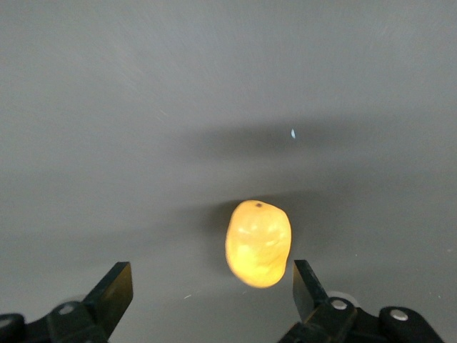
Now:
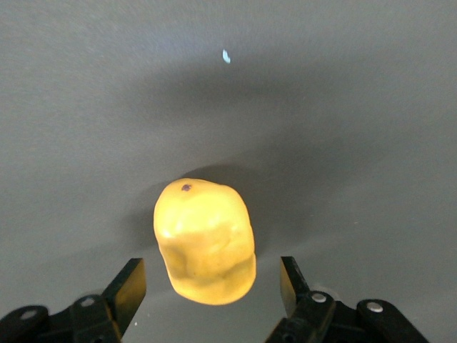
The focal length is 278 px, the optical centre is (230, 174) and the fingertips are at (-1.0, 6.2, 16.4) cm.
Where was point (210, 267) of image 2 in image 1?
[264, 255]
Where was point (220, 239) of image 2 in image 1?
[273, 238]
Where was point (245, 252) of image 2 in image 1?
[285, 250]
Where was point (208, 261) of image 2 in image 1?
[264, 251]
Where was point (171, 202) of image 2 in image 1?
[248, 212]
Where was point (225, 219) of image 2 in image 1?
[278, 227]
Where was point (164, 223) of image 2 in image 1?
[242, 223]
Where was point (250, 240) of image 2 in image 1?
[289, 244]
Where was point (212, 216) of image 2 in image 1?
[271, 225]
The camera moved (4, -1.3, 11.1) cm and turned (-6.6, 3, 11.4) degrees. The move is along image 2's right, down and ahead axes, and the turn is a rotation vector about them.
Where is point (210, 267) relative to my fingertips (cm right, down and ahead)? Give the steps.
Match in image 1: (264, 255)
Lens distortion: small
With the camera's turn undone = (264, 255) rotated by (6.6, -3, -11.4) degrees = (260, 214)
Shift in y = 214 - 267 = -53 px
Pixels from centre = 214 - 174 = 40 px
Depth = (focal length * move down - pixels from centre * move ahead) / shift = (278 * (-1.3) - 40 * 11.1) / (-53) = (-361.4 - 444) / (-53) = -805.4 / (-53) = 15.2 cm
Right of the camera = (x - centre x) * depth / focal length = (210 - 230) * 15.2 / 278 = -1.1 cm
Down from the camera = (y - centre y) * depth / focal length = (267 - 174) * 15.2 / 278 = 5.1 cm
From the fingertips = (right, down, depth) - fingertips = (-1.1, 5.1, 15.2) - (-1.0, 6.2, 16.4) = (-0.1, -1.1, -1.2) cm
Is that point where the fingertips would close? maybe
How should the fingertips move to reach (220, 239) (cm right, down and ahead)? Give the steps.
Match in image 1: (273, 238)
Lens distortion: small
With the camera's turn undone = (273, 238) rotated by (6.6, -3, -11.4) degrees = (266, 197)
Shift in x = 266 - 220 = 46 px
Pixels from centre = 266 - 230 = 36 px
Depth = (focal length * move right - pixels from centre * move ahead) / shift = (278 * 4 - 36 * 11.1) / 46 = (1112 - 399.6) / 46 = 712.4 / 46 = 15.5 cm
Right of the camera = (x - centre x) * depth / focal length = (220 - 230) * 15.5 / 278 = -0.6 cm
Down from the camera = (y - centre y) * depth / focal length = (239 - 174) * 15.5 / 278 = 3.6 cm
From the fingertips = (right, down, depth) - fingertips = (-0.6, 3.6, 15.5) - (-1.0, 6.2, 16.4) = (0.4, -2.6, -0.9) cm
Is that point where the fingertips would close? no
